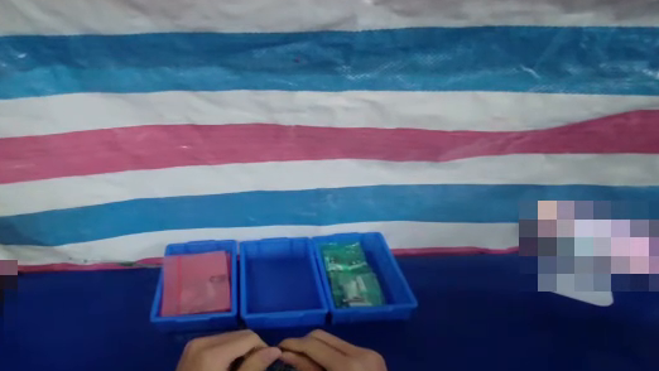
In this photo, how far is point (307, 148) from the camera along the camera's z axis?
1.573 ft

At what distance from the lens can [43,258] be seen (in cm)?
50.2

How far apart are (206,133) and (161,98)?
7.2 centimetres

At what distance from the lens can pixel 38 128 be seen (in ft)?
1.280

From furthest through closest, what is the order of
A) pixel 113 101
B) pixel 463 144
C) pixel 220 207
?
pixel 220 207 > pixel 463 144 > pixel 113 101

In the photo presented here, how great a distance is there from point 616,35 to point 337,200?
34.8 centimetres

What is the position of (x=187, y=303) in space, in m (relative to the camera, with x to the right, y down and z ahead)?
(-0.165, 0.181, 0.438)

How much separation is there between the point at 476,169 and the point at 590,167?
13.4cm

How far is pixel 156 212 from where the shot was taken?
49.9cm

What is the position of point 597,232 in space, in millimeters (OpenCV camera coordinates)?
(295, 70, 499)

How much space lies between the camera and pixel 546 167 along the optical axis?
1.772ft

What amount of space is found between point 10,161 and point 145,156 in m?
0.151

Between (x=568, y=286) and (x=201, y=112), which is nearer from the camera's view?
(x=201, y=112)

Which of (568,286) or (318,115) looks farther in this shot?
(568,286)

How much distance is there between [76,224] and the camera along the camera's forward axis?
47.4 centimetres

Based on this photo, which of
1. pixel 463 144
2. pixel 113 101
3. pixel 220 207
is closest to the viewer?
pixel 113 101

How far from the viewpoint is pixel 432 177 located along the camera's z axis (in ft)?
1.737

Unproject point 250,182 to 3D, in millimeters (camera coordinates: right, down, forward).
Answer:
(-107, -5, 516)

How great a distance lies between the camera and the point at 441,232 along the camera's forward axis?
0.590m

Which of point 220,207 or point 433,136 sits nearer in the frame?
point 433,136

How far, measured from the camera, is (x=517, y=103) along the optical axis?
0.427 m

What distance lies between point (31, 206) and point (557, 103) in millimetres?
605

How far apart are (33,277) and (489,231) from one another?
0.670 metres
